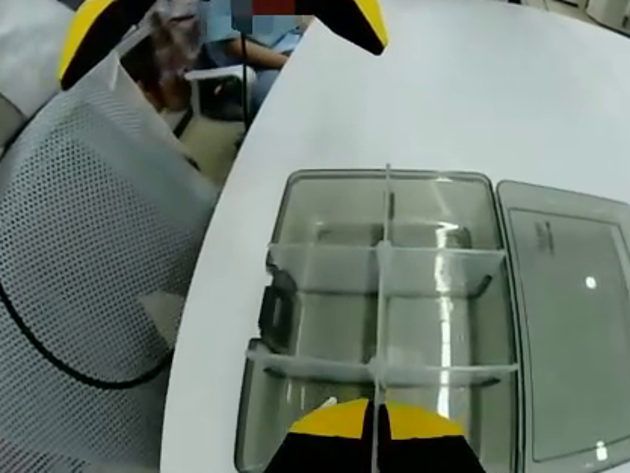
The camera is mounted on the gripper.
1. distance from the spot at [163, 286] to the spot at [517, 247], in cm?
23
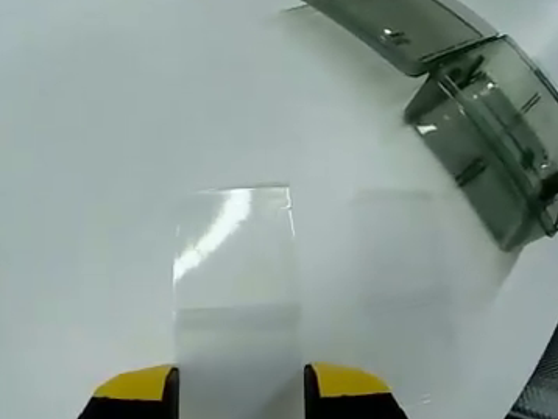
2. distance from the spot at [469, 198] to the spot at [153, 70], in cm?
20
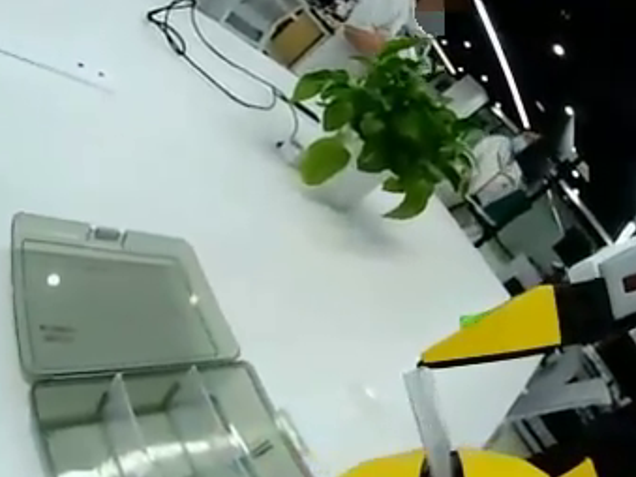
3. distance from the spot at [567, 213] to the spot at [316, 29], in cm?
406
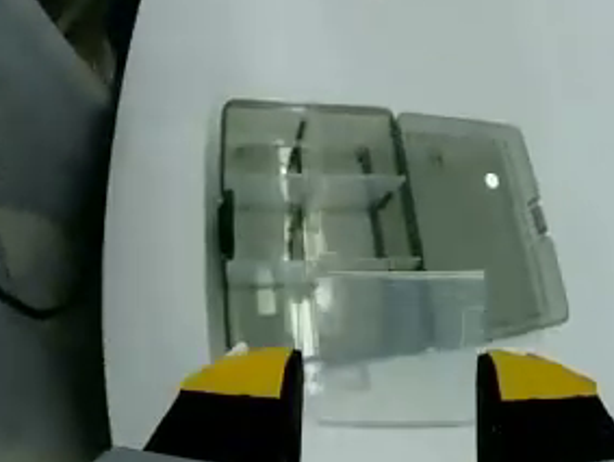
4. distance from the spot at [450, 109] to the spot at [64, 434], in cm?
38
